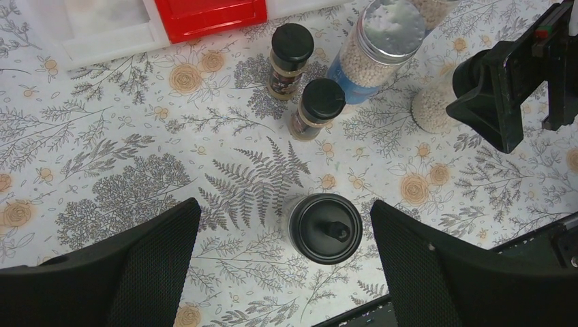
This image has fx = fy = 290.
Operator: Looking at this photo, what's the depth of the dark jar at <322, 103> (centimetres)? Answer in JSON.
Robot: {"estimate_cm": 27}
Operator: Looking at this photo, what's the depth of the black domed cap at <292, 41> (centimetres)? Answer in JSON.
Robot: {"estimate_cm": 28}
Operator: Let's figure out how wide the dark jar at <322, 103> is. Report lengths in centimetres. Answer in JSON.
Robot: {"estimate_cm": 4}
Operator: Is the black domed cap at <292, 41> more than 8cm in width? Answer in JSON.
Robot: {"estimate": false}
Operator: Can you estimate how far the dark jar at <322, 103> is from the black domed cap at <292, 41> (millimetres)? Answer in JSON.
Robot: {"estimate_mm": 67}
